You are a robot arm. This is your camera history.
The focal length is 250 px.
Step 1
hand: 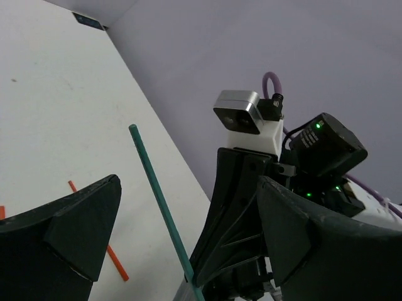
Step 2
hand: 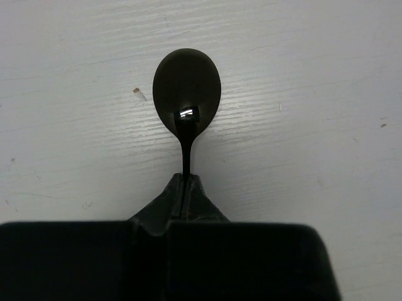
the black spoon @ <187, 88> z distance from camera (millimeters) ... 135
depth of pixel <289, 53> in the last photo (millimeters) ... 148
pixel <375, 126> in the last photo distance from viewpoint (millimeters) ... 150
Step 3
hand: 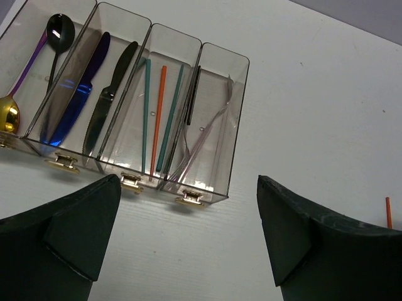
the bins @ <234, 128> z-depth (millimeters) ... 371
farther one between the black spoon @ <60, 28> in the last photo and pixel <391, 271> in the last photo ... black spoon @ <60, 28> in the last photo
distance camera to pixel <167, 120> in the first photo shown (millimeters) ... 822
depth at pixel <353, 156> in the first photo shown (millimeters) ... 261
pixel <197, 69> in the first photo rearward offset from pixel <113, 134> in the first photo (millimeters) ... 204
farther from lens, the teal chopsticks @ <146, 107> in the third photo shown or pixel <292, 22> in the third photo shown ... pixel <292, 22> in the third photo shown
